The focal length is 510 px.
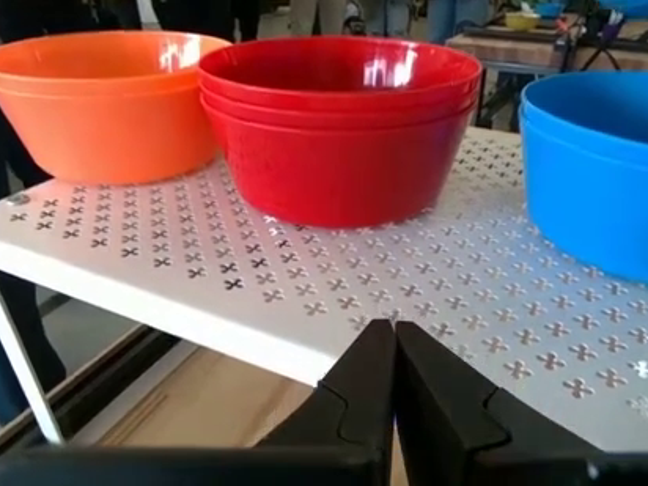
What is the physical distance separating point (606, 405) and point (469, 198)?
0.13m

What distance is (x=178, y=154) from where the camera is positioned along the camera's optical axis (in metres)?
0.25

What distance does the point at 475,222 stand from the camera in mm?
223

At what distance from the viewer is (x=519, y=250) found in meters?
0.20

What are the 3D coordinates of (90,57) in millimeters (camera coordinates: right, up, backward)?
(-135, 108, -307)

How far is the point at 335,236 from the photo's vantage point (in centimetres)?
21.4

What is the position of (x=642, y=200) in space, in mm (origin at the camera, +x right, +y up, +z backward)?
(98, 13, -150)

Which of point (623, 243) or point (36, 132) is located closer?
point (623, 243)

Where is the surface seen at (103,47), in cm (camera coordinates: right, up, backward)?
(-13.0, 11.5, -31.2)

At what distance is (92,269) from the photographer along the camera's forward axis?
0.20m

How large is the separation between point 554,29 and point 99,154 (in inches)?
70.38

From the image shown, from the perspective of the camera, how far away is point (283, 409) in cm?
33.9

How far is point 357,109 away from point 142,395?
26.7 cm

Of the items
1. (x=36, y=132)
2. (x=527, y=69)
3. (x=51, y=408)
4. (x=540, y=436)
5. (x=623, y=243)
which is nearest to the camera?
(x=540, y=436)

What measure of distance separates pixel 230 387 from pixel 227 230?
177 mm

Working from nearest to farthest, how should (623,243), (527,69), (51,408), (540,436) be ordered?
(540,436) → (623,243) → (51,408) → (527,69)

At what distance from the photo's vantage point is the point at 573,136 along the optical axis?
0.16 metres

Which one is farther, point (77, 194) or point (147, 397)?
point (147, 397)

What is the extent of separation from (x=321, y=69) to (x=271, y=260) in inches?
4.99

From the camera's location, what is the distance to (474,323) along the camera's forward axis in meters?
0.16

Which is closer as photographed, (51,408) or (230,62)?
(230,62)

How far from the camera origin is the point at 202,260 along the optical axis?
19.9cm

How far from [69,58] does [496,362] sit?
284 millimetres
